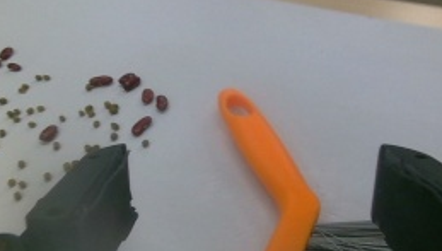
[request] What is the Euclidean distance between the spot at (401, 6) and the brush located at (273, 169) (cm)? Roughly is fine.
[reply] 33 cm
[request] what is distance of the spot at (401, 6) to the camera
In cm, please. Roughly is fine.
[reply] 43 cm
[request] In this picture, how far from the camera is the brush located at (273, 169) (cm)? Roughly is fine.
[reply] 20 cm
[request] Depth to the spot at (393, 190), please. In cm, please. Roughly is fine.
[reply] 9 cm
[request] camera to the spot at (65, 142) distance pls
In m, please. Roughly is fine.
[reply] 0.24 m
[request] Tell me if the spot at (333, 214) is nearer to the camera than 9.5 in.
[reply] yes
